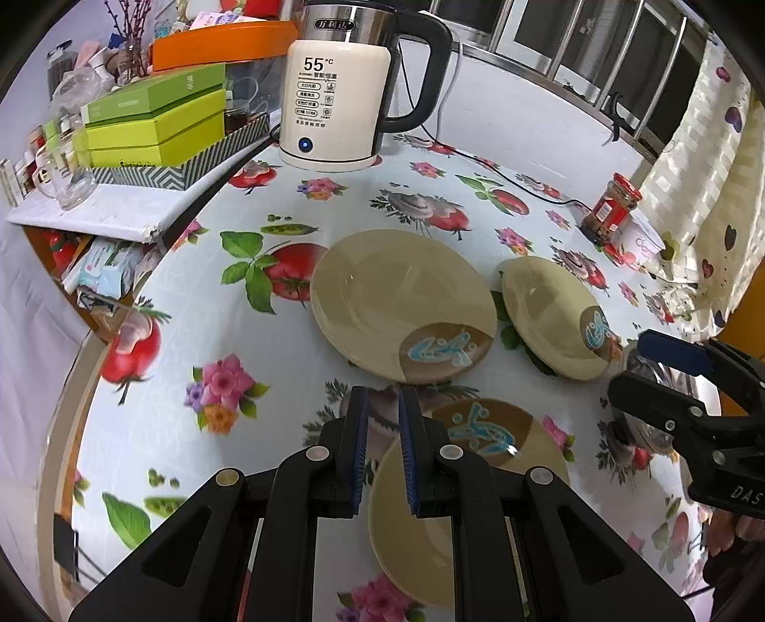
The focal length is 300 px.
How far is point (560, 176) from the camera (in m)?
0.561
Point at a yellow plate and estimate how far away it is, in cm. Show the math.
Pixel: (397, 301)
Edge pixels: (315, 269), (490, 344)
Span in the image = sqrt((490 - 315)^2 + (344 - 269)^2) = 190 px
Physical span: about 14.5 cm
Depth = focal length * physical span / span in the image = 300 * 14.5 / 190 = 22.9 cm
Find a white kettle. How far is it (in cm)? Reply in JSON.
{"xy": [352, 102], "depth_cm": 27.3}
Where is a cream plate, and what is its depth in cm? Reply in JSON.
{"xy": [556, 316], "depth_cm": 26.6}
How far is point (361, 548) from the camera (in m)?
0.136
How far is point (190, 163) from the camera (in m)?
0.269
